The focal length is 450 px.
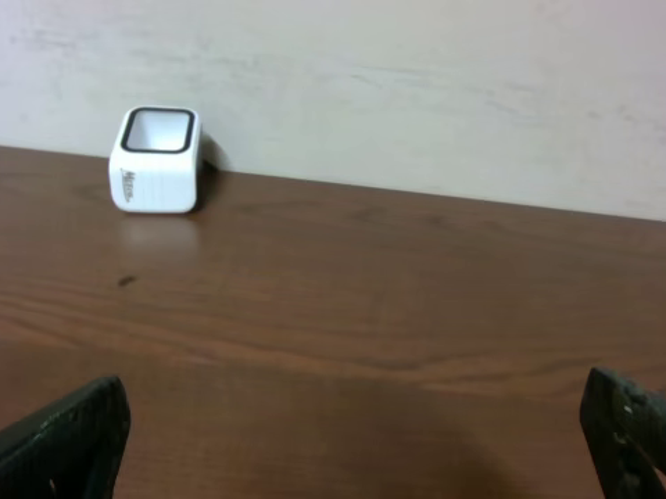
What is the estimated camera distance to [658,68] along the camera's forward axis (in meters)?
0.48

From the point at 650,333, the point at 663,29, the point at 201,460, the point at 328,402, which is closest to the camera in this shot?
the point at 201,460

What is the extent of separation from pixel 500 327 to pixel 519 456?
0.12 metres

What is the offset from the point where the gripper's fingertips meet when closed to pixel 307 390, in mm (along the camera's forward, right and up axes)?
(213, -20, -61)

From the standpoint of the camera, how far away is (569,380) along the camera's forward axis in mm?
332

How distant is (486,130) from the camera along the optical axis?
1.771ft

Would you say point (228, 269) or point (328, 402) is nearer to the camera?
point (328, 402)

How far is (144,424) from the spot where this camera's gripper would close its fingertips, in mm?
227

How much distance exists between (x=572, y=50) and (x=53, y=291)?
0.57 meters

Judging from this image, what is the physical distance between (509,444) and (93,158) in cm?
59.2

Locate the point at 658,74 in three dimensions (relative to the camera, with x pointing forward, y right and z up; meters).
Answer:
(0.487, 0.365, 0.197)

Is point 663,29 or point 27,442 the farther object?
point 663,29

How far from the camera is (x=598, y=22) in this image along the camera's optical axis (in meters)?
0.47

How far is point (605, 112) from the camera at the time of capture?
1.685 ft

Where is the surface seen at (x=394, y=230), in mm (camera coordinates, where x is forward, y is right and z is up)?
(506, 70, 21)

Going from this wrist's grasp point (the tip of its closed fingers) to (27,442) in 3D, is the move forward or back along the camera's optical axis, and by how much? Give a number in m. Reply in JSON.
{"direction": "back", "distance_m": 0.026}

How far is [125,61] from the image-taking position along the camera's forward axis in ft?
1.78

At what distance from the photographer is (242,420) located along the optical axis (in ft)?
0.93

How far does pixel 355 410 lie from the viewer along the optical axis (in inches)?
11.64

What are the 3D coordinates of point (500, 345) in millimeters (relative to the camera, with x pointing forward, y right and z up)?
(358, 135, -78)

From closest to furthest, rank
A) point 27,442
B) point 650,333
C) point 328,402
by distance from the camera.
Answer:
point 27,442
point 328,402
point 650,333

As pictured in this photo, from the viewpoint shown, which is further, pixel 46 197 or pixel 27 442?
pixel 46 197

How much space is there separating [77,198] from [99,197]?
0.02 meters

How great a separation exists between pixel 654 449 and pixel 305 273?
0.36 metres

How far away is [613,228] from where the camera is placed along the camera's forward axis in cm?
56.0

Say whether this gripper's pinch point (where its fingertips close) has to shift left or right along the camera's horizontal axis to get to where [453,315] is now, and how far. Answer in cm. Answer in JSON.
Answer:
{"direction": "right", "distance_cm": 10.1}

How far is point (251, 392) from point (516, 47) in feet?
1.48
